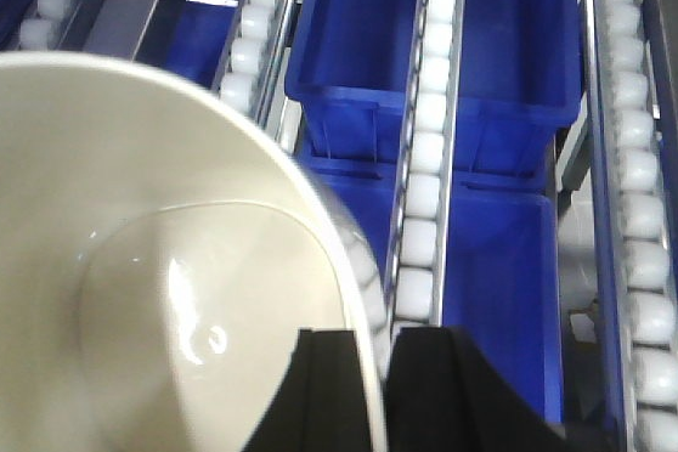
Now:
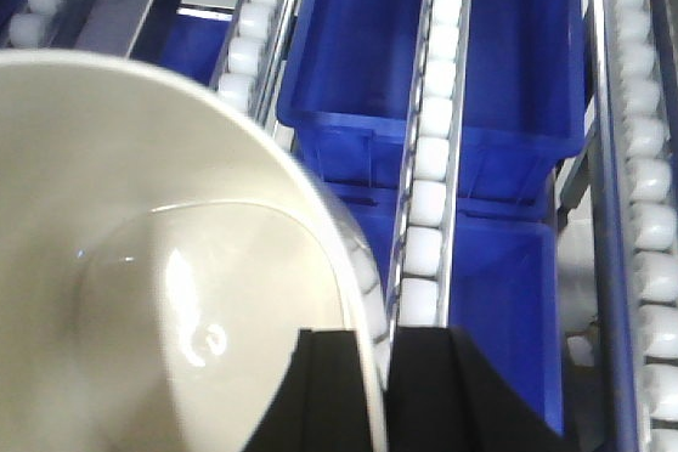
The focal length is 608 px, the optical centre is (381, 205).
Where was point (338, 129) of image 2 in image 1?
[344, 102]
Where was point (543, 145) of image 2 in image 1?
[541, 113]
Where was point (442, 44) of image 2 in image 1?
[440, 8]
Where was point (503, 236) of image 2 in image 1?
[504, 207]
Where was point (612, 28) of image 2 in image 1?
out of view
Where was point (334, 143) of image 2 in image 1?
[340, 117]
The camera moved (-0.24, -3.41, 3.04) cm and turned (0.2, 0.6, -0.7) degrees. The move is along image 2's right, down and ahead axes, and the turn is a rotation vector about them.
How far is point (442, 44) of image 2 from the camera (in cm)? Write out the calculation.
In image 1: (440, 8)
Lens distortion: small
With the camera's turn undone = (440, 8) rotated by (-0.2, -0.6, 0.7) degrees = (436, 11)
Shift in y = 11 - 44 = -33 px
Pixels from centre = 11 - 205 = -194 px
Depth = (focal length · move down - pixels from centre · move ahead) / shift = (608 · (-3.41) - (-194) · 3.04) / (-33) = (-2073.28 - (-589.76)) / (-33) = -1483.52 / (-33) = 45.0 cm
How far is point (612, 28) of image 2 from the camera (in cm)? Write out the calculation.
In image 1: out of view, so can't triangulate
Estimated depth ≈ 47.6 cm
